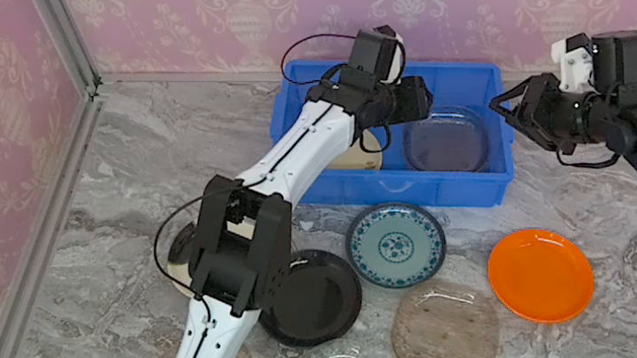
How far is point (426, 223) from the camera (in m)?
1.026
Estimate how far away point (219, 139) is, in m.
1.151
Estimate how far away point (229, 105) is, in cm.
120.5
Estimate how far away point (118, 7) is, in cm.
115.9
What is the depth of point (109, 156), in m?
1.125
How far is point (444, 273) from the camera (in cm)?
98.0
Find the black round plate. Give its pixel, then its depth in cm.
(292, 305), 93.7 cm
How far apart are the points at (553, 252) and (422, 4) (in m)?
0.471
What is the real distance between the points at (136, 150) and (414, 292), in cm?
54.0
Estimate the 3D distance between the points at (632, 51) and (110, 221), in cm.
80.2
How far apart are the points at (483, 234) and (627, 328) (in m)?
0.240
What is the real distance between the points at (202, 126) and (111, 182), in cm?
17.6
